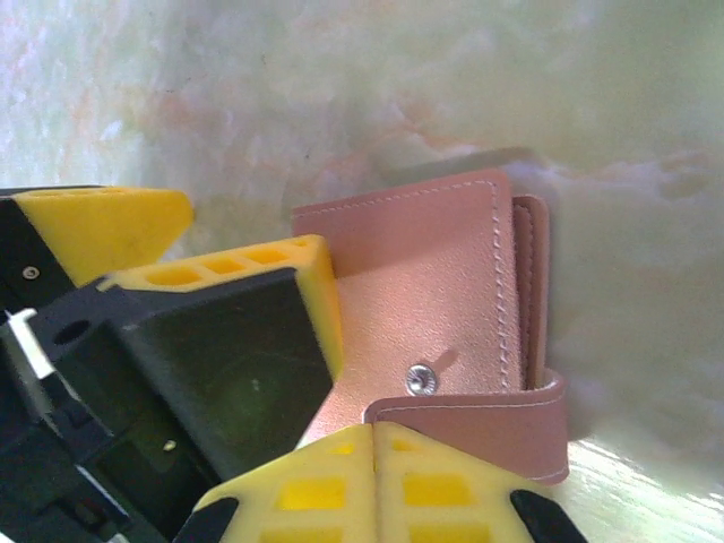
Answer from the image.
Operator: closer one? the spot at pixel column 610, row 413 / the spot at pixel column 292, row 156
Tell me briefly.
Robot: The spot at pixel column 610, row 413.
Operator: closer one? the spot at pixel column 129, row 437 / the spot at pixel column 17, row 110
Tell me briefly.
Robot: The spot at pixel column 129, row 437.
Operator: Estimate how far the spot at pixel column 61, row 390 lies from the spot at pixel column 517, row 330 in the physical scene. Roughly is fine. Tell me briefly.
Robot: Roughly 10cm.
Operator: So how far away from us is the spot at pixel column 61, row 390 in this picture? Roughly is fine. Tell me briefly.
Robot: About 9cm from the camera.
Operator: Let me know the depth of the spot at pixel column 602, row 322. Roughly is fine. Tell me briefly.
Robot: 10cm from the camera.
